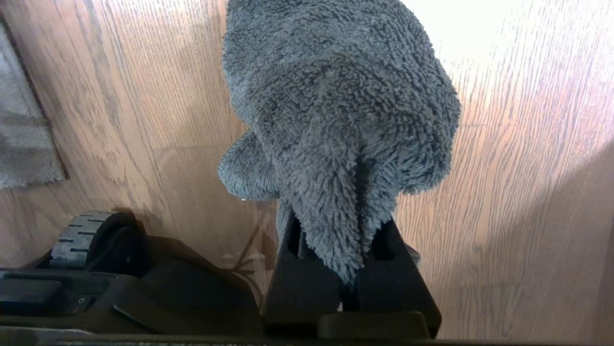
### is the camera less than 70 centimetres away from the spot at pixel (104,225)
Yes

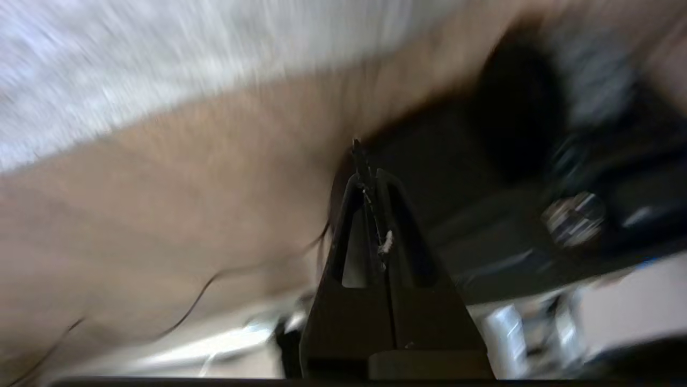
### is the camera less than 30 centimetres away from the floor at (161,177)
No

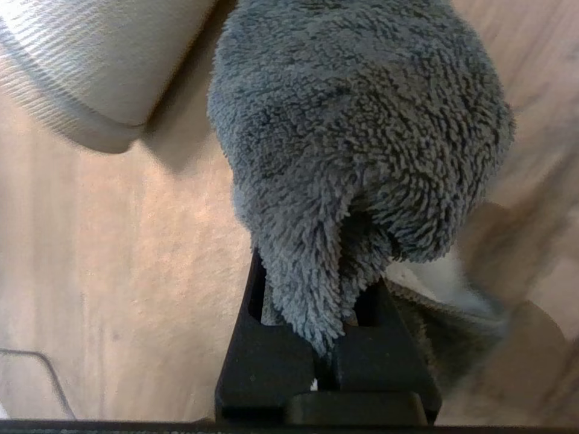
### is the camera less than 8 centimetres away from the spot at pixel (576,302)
No

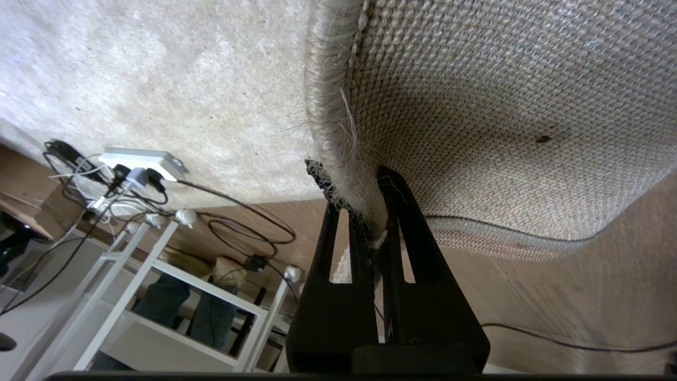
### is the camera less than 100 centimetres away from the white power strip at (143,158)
Yes

